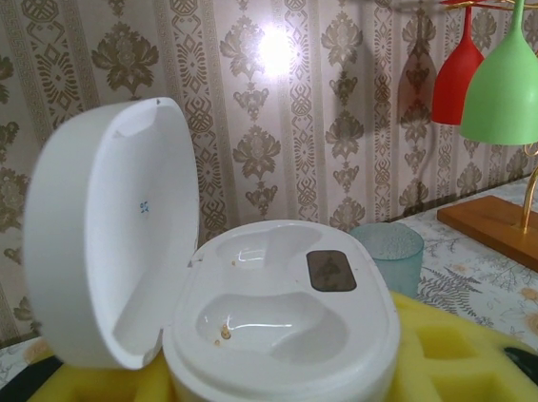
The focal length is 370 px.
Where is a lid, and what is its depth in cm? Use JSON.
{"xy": [90, 259], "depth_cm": 4.4}
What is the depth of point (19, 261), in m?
0.413
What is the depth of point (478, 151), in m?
0.696
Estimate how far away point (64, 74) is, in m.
0.386
